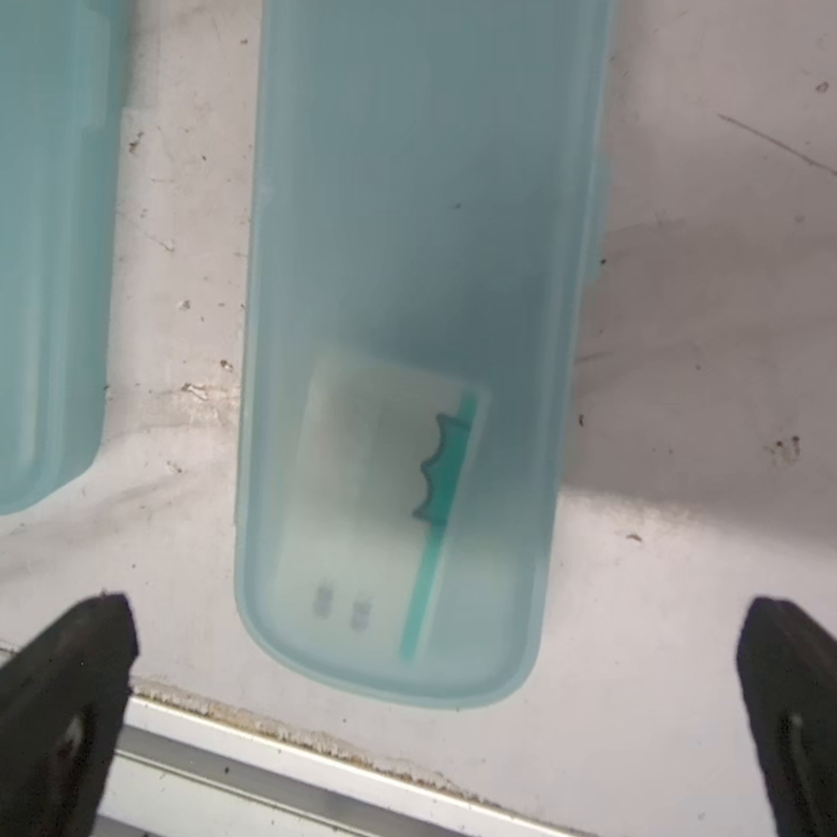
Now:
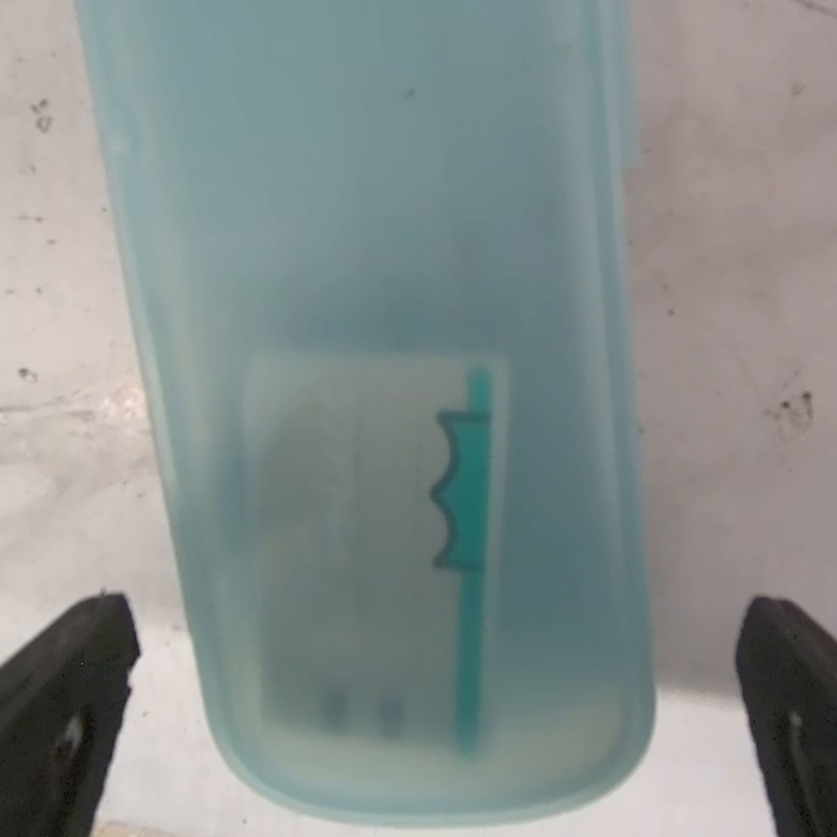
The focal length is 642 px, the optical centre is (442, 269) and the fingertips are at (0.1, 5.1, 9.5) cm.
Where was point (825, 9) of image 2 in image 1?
[822, 165]
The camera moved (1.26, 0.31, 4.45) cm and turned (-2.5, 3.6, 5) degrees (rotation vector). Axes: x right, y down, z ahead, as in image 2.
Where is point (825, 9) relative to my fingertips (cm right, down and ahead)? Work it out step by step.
Match in image 1: (822, 165)
Lens distortion: small
Corrected for the turn = (822, 165) rotated by (2.5, -3.6, -5) degrees = (761, 110)
Shift in y = 110 - 9 = 101 px
Pixels from centre = 110 - 269 = -159 px
Depth = (focal length · move down - pixels from centre · move ahead) / shift = (642 · 0.31 - (-159) · 4.45) / 101 = (199.02 - (-707.55)) / 101 = 906.57 / 101 = 9.0 cm
Right of the camera ≈ 5.4 cm
Down from the camera ≈ -3.4 cm
Offset = (right, down, depth) - fingertips = (5.4, -3.4, 9.0) - (0.1, 5.1, 9.5) = (5.3, -8.5, -0.5) cm
Between the fingers? no
